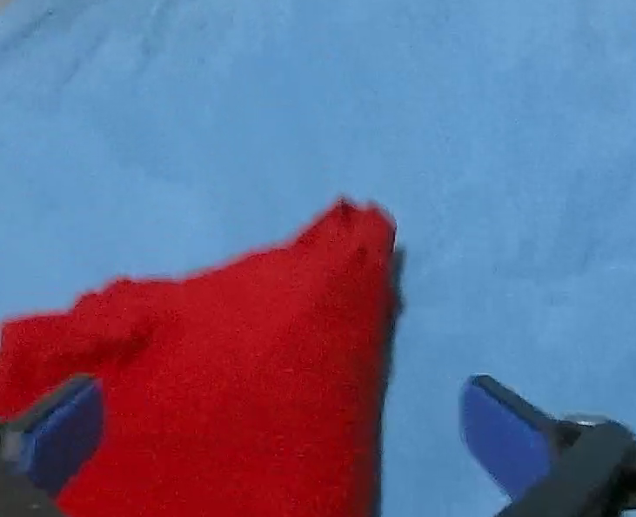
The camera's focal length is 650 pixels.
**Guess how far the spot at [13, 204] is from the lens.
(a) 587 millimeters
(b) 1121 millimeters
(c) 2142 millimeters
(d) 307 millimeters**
a

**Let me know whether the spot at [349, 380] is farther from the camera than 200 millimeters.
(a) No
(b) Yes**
b

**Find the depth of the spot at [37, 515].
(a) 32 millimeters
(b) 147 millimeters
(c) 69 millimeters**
c

